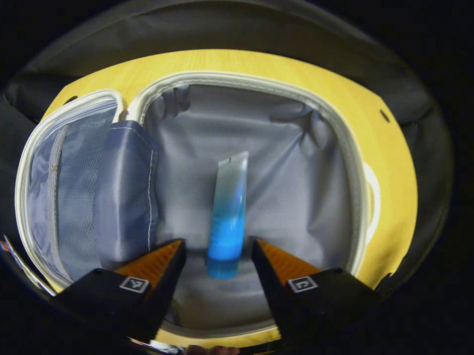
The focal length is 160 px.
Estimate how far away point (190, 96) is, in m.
0.14
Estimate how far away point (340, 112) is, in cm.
21.0
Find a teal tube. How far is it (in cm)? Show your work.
Pixel: (225, 230)
Edges: (212, 212), (244, 216)
Apparent size = √((244 − 212)² + (216 − 212)²) = 32 px
Actual size ≈ 2.7 cm
Depth = focal length × actual size ÷ apparent size = 160 × 2.7 ÷ 32 = 13.5 cm
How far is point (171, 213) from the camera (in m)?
0.14
